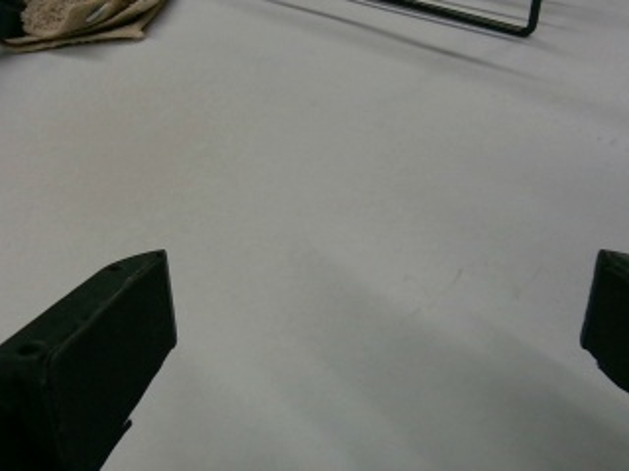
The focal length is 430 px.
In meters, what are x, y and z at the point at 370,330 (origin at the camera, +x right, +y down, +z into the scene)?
(0.018, 0.030, 0.135)

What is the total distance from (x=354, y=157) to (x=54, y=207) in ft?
0.481

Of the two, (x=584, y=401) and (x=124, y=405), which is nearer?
(x=124, y=405)

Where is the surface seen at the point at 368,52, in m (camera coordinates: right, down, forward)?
(0.029, -0.097, 0.224)

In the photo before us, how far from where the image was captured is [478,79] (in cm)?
19.0

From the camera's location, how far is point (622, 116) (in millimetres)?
158

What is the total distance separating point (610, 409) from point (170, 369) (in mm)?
130

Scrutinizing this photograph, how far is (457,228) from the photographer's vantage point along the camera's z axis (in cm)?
14.8

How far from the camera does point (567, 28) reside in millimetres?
196

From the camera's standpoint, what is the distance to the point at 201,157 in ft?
0.675

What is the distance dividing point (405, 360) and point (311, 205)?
0.073 meters

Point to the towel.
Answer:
(77, 20)

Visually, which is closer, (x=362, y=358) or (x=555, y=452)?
(x=555, y=452)

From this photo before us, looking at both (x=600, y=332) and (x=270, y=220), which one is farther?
(x=270, y=220)

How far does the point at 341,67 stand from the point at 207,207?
0.102 meters

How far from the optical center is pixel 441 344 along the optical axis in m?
0.126

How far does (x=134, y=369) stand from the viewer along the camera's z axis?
0.081 m

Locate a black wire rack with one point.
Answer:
[470,18]

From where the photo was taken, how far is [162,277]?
0.093m
